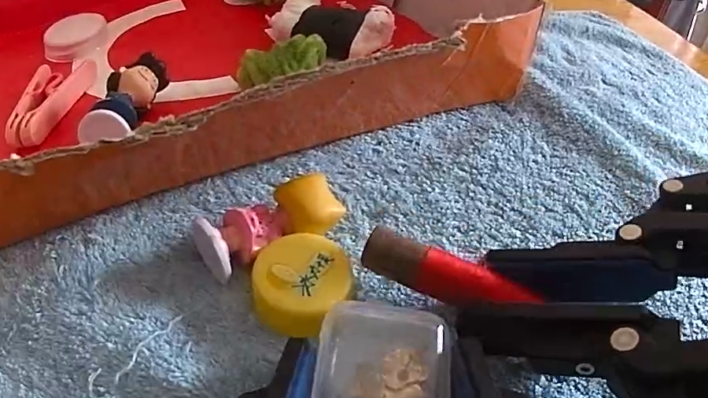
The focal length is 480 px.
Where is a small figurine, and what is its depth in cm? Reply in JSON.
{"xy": [308, 207], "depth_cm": 14.6}
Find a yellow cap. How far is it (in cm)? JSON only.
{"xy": [304, 274], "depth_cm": 13.3}
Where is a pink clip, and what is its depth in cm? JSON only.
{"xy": [46, 101], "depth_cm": 16.0}
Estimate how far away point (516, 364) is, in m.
0.14
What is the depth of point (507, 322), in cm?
12.3
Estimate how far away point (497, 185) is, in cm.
19.0
